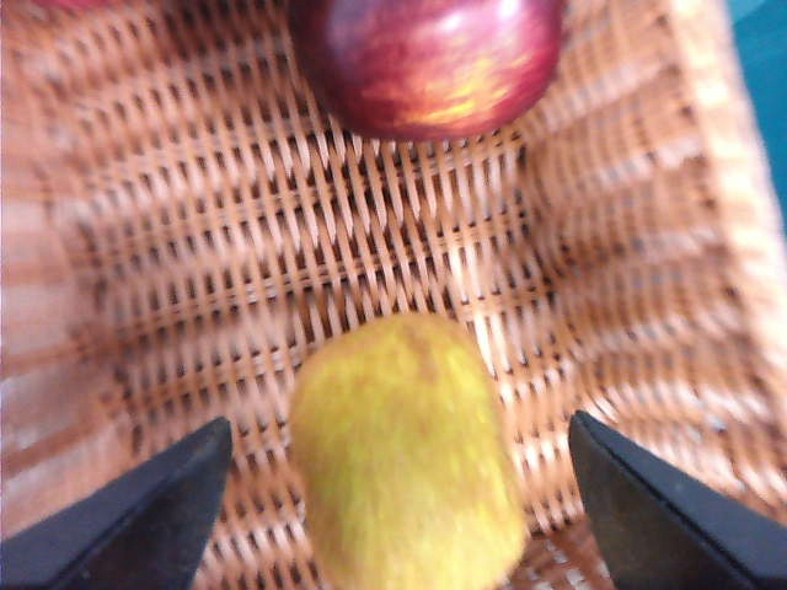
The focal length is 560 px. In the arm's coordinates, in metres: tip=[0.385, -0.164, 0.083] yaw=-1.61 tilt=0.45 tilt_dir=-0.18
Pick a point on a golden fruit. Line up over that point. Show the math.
Golden fruit: pixel (406, 456)
Where the gripper would land: (407, 429)
Offset right in the image ≈ -0.001 m
Offset up in the image ≈ -0.005 m
Image right, in the arm's axes = (cos(yaw), sin(yaw)) = (cos(-1.61), sin(-1.61)) = (-0.039, -0.999)
Image up, in the arm's axes = (-sin(yaw), cos(yaw)) = (0.999, -0.039)
Move = offset right * image right + offset up * image up = -0.001 * (-0.039, -0.999) + (-0.005) * (0.999, -0.039) = (-0.005, 0.001) m
Goal = tip + move = (0.385, -0.164) + (-0.005, 0.001) = (0.380, -0.163) m
Length of the move = sqrt((-0.005)^2 + 0.001^2) = 0.005 m
Already lined up (within 0.02 m)? 0.005 < 0.02, so yes
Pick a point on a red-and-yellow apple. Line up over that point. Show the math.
Red-and-yellow apple: pixel (424, 55)
Where the gripper would land: (407, 429)
Offset right in the image ≈ 0.003 m
Offset up in the image ≈ 0.080 m
Image right, in the arm's axes = (cos(yaw), sin(yaw)) = (cos(-1.61), sin(-1.61)) = (-0.039, -0.999)
Image up, in the arm's axes = (-sin(yaw), cos(yaw)) = (0.999, -0.039)
Move = offset right * image right + offset up * image up = 0.003 * (-0.039, -0.999) + 0.080 * (0.999, -0.039) = (0.080, -0.006) m
Goal = tip + move = (0.385, -0.164) + (0.080, -0.006) = (0.465, -0.170) m
Length of the move = sqrt(0.080^2 + (-0.006)^2) = 0.080 m
Already lined up (within 0.02 m)? 0.080 >= 0.02, so no
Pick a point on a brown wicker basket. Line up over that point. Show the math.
Brown wicker basket: pixel (186, 221)
Where the gripper would land: (407, 429)
Offset right in the image ≈ -0.061 m
Offset up in the image ≈ 0.055 m
Image right, in the arm's axes = (cos(yaw), sin(yaw)) = (cos(-1.61), sin(-1.61)) = (-0.039, -0.999)
Image up, in the arm's axes = (-sin(yaw), cos(yaw)) = (0.999, -0.039)
Move = offset right * image right + offset up * image up = -0.061 * (-0.039, -0.999) + 0.055 * (0.999, -0.039) = (0.057, 0.059) m
Goal = tip + move = (0.385, -0.164) + (0.057, 0.059) = (0.442, -0.105) m
Length of the move = sqrt(0.057^2 + 0.059^2) = 0.082 m
Already lined up (within 0.02 m)? 0.082 >= 0.02, so no
